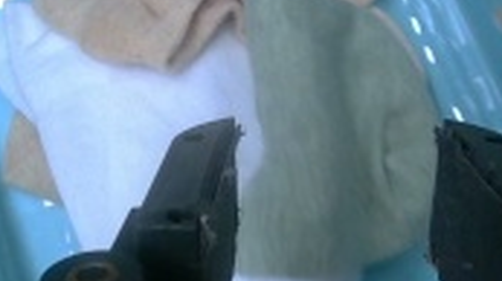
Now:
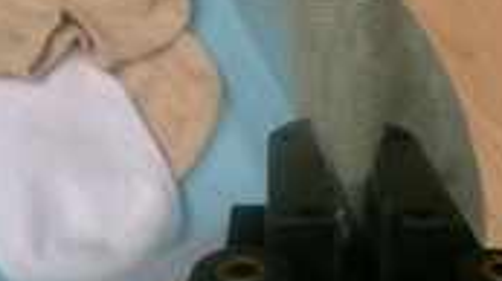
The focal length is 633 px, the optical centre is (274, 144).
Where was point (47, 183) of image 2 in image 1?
hidden
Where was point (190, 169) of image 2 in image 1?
hidden
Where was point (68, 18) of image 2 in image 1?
out of view
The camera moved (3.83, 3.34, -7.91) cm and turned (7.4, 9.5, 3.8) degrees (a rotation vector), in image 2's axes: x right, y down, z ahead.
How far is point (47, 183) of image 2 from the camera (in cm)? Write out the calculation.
In image 1: hidden, so can't triangulate
Depth ≈ 25.5 cm
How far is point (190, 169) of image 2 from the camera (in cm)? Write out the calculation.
In image 1: hidden, so can't triangulate
Depth ≈ 28.9 cm
